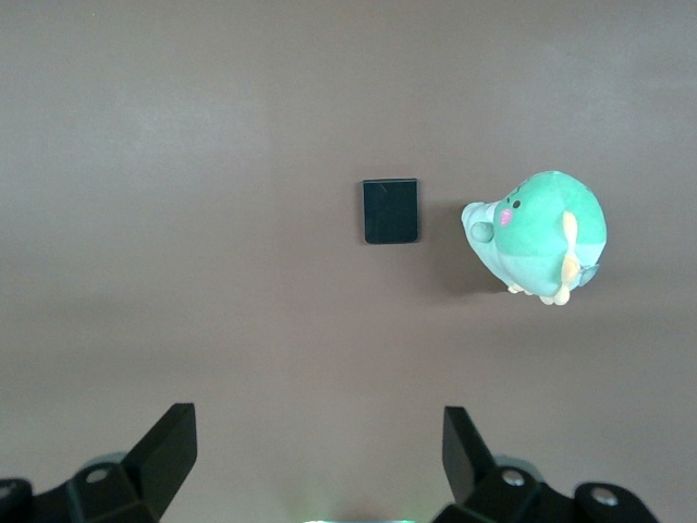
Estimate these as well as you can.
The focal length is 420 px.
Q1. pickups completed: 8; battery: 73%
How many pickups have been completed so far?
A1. 8 pickups

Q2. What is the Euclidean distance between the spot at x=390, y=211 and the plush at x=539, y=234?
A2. about 0.215m

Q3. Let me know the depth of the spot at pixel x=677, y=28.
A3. about 0.517m

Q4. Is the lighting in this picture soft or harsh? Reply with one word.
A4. Soft

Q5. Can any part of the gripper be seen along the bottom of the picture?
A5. Yes, two dark gripper fingers show at the bottom.

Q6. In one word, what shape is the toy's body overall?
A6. Round

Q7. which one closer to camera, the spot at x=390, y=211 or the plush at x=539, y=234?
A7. the plush

